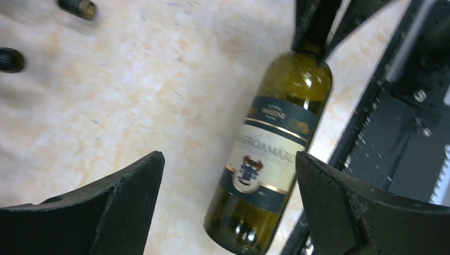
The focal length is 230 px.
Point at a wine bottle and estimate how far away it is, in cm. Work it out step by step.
Pixel: (11, 58)
Edge pixels: (12, 49), (12, 73)
Span in pixels = 73 − 49 = 24 px
True span ≈ 2.7 cm
Distance from the camera = focal length × true span / span in pixels = 230 × 2.7 / 24 = 25.9 cm
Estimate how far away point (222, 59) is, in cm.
35.4
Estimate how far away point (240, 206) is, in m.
0.209
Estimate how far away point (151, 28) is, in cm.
36.7
